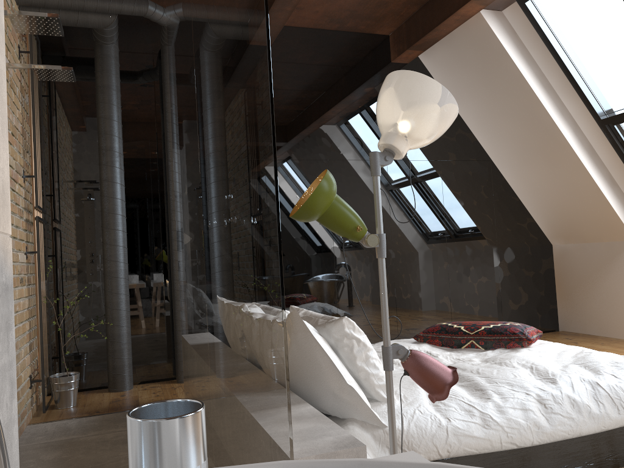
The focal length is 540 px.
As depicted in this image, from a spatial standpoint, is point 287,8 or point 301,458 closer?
point 301,458

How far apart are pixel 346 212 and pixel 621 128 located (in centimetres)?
440

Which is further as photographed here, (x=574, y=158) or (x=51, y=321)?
(x=574, y=158)

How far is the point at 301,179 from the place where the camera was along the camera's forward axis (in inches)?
213

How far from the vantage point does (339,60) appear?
5.61 meters

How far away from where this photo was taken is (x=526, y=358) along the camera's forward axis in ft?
9.47

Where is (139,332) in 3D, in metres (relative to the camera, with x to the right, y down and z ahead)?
(-1.53, 0.88, 4.81)

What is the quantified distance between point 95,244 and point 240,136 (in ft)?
11.1

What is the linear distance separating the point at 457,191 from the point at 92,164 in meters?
3.76

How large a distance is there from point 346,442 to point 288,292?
3786mm

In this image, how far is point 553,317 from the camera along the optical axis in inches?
249

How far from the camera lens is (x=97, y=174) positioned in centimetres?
477

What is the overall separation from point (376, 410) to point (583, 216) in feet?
14.6

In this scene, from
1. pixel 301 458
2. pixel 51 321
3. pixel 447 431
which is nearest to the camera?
pixel 301 458

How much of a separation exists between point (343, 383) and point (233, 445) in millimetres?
537

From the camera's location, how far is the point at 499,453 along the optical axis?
7.21 ft

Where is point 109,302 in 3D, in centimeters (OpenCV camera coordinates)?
(-169, 57, 451)

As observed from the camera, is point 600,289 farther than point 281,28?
Yes

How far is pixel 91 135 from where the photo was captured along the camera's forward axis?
4776mm

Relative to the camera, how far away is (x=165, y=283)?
193 inches

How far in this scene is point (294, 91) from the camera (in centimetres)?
543

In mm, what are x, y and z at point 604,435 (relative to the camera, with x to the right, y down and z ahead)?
(1285, 886, 2377)

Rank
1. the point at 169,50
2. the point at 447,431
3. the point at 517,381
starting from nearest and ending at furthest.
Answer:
the point at 447,431 → the point at 517,381 → the point at 169,50
